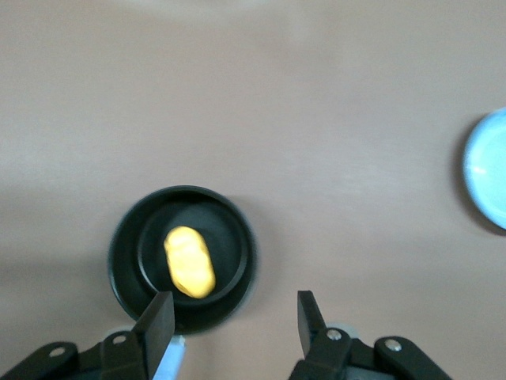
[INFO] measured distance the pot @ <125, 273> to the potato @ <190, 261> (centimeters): 8.3
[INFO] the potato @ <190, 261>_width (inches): 2.0
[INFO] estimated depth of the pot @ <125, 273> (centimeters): 37.5
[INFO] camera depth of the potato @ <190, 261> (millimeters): 371
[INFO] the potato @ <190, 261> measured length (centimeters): 8.9
